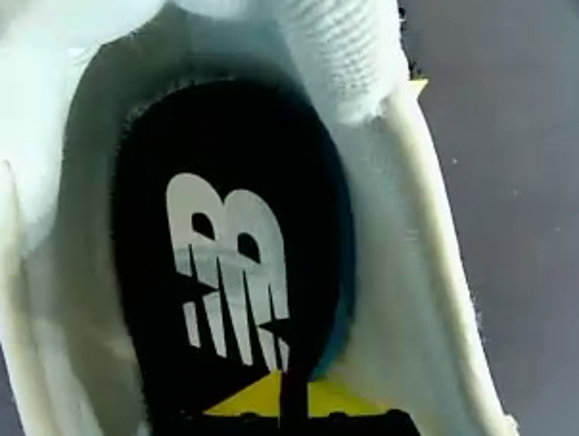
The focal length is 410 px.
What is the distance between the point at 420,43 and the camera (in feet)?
0.48

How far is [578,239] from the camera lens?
0.531ft

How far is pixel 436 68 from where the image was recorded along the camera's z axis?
148 millimetres

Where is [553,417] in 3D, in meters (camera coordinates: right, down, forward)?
(0.141, 0.106, 0.163)

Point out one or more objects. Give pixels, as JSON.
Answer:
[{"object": "black insole", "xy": [221, 235]}]

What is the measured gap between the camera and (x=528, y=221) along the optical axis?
0.512ft

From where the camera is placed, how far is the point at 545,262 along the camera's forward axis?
158mm

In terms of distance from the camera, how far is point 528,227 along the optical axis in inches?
6.14

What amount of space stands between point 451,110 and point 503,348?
4.15 inches

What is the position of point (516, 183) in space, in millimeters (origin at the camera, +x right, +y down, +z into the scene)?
(98, -15, 155)

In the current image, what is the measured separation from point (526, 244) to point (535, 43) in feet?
0.32

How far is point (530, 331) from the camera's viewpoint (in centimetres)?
15.7

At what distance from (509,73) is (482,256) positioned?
3.27 inches

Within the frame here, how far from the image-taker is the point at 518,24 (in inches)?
6.13

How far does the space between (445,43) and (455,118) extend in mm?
33
